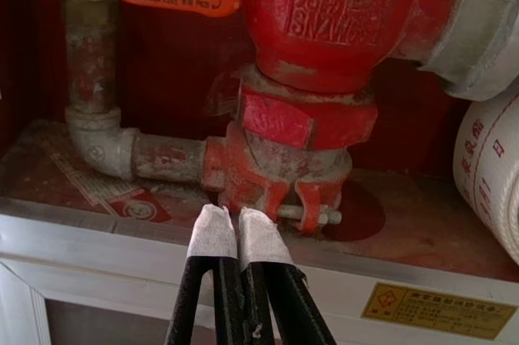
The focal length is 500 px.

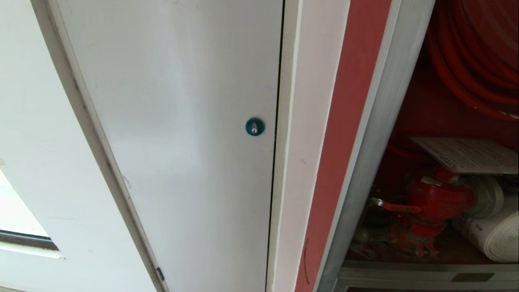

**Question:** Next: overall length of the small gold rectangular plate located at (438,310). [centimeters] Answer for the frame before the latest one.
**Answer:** 9.3cm

